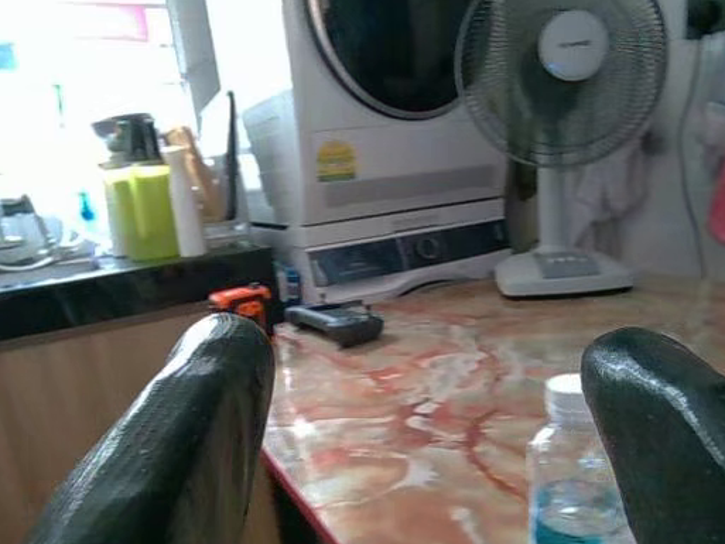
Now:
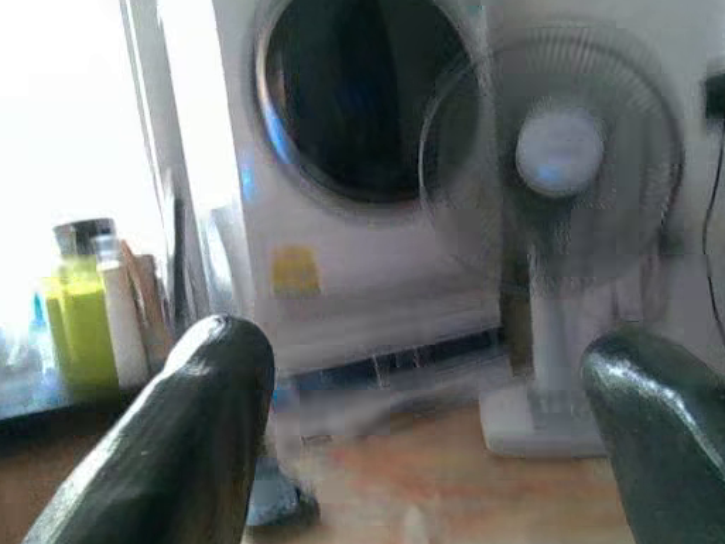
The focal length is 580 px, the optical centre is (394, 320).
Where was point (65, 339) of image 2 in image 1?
[134, 216]
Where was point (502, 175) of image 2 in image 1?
[520, 67]
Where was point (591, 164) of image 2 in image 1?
[596, 59]
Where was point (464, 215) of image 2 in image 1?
[491, 101]
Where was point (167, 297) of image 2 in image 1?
[220, 182]
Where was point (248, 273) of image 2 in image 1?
[296, 164]
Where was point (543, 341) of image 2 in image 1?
[547, 214]
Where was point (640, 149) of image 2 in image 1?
[635, 48]
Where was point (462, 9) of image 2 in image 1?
out of view
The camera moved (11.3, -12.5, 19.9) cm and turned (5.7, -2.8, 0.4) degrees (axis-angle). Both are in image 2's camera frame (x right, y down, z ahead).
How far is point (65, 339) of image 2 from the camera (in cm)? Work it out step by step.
Same point in image 1: (134, 216)
Lens distortion: small
Corrected for the turn = (134, 216) rotated by (-5.7, 2.8, -0.4) degrees = (170, 278)
Shift in x = 170 - 65 = 105 px
Pixels from centre = 170 - 394 = -224 px
Depth = (focal length * move right - pixels from centre * move ahead) / shift = (580 * 11.3 - (-224) * 19.9) / 105 = (6554 - (-4457.6)) / 105 = 11011.6 / 105 = 104.9 cm
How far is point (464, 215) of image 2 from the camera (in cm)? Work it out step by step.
Same point in image 1: (491, 101)
Lens distortion: small
Corrected for the turn = (491, 101) rotated by (-5.7, 2.8, -0.4) degrees = (516, 162)
Shift in y = 162 - 215 = -53 px
Pixels from centre = 162 - 320 = -158 px
Depth = (focal length * move down - pixels from centre * move ahead) / shift = (580 * (-12.5) - (-158) * 19.9) / (-53) = (-7250 - (-3144.2)) / (-53) = -4105.8 / (-53) = 77.5 cm
